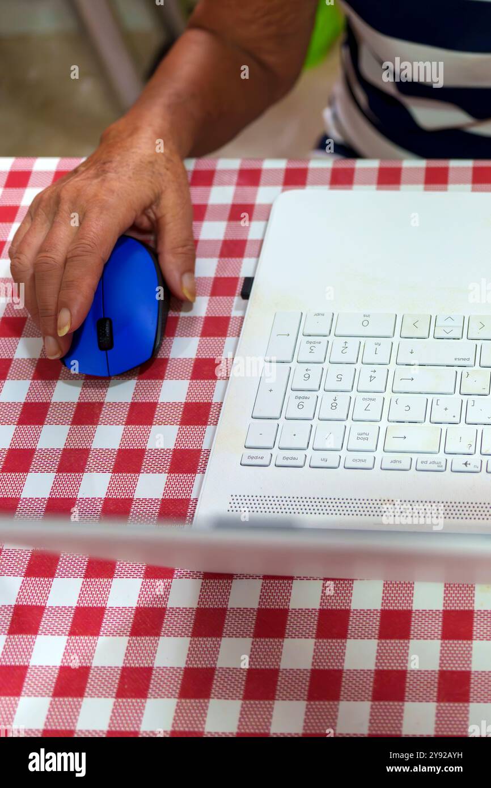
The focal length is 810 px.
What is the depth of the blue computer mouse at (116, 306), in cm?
70.3
